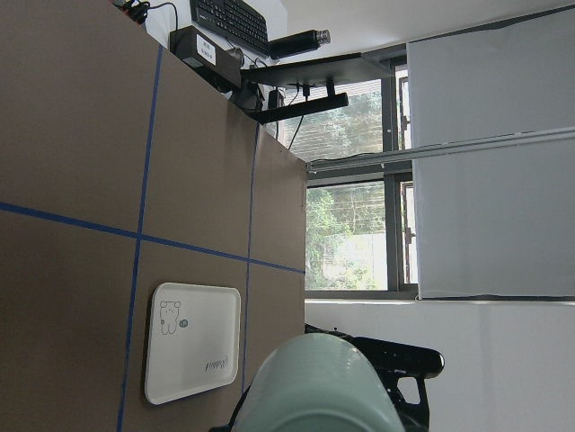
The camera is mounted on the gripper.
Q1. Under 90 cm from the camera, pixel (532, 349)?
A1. No

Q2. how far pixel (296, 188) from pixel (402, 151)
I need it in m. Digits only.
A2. 0.376

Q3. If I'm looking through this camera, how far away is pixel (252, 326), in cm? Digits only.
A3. 112.3

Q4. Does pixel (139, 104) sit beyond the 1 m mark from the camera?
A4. No

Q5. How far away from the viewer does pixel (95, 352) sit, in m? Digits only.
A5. 0.667

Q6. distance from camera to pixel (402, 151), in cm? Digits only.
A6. 140.7

